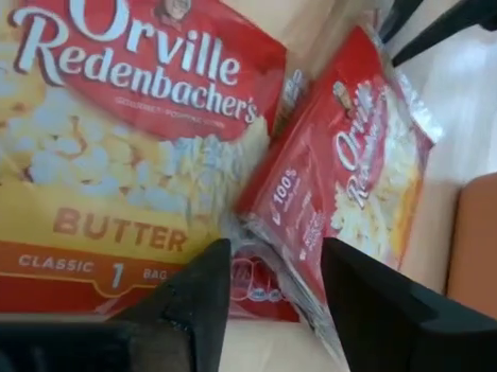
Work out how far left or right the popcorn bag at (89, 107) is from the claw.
Left: 5.3 cm
